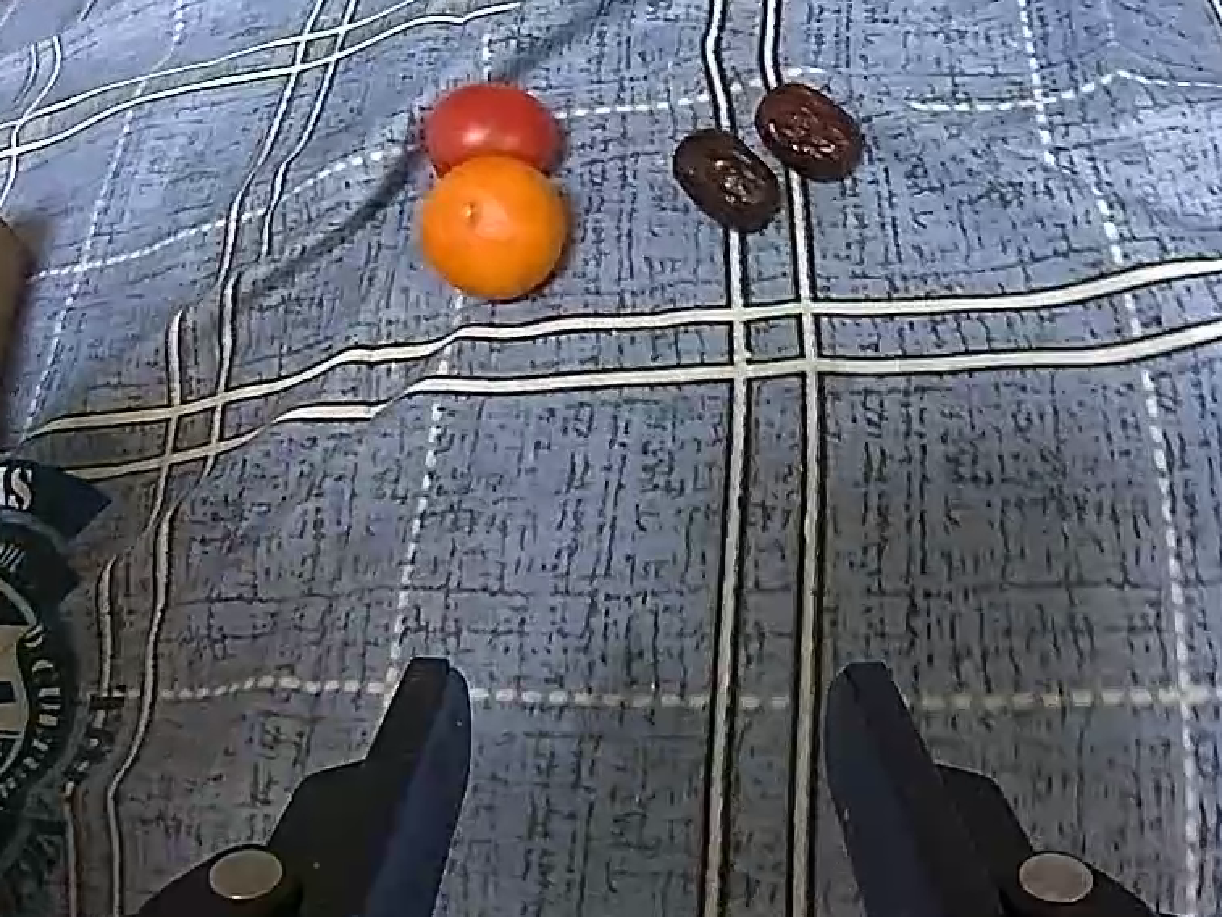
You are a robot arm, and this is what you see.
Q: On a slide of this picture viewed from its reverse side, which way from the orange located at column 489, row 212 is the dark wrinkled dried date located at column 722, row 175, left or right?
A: left
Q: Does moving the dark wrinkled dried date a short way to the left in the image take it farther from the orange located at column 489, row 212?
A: no
